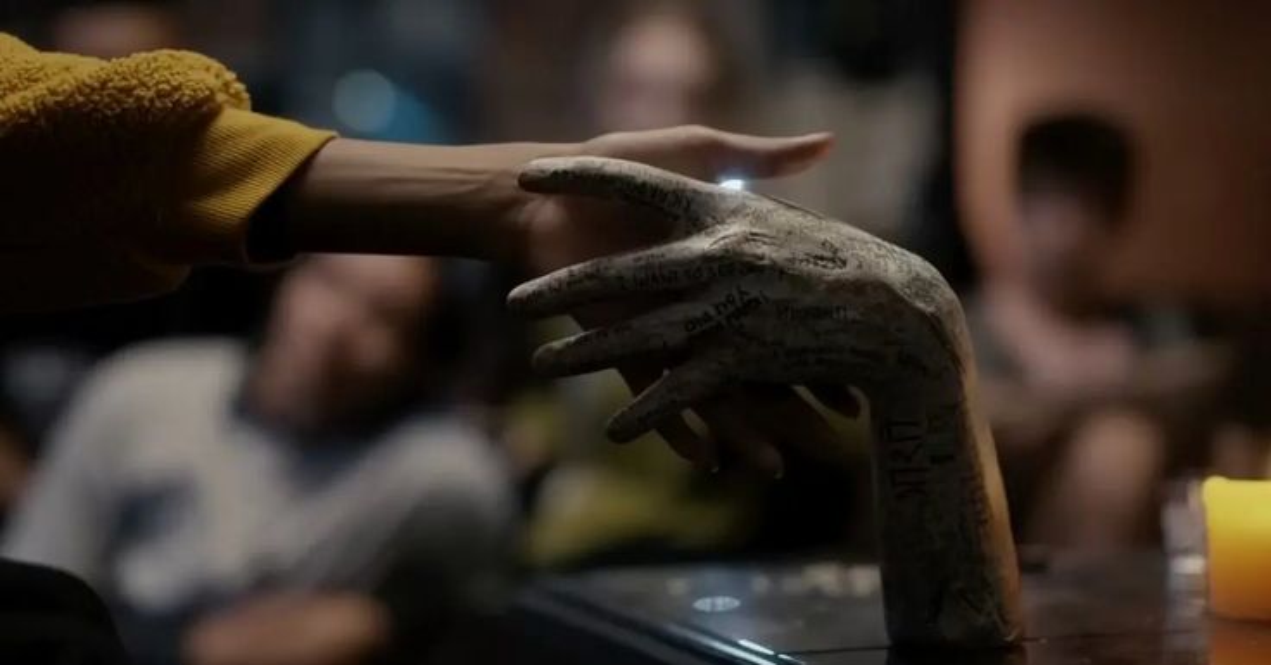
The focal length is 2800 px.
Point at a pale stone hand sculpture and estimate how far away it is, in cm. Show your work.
Location: (809, 337)
Edge pixels: (560, 158), (1019, 617)
Size in pixels = sqrt((1019 - 560)^2 + (617 - 158)^2) = 649 px
Physical size: about 25.0 cm
Depth = focal length * physical size / size in pixels = 2800 * 25.0 / 649 = 107.9 cm
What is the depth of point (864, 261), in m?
1.079
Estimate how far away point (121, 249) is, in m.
1.090
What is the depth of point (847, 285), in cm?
107.1
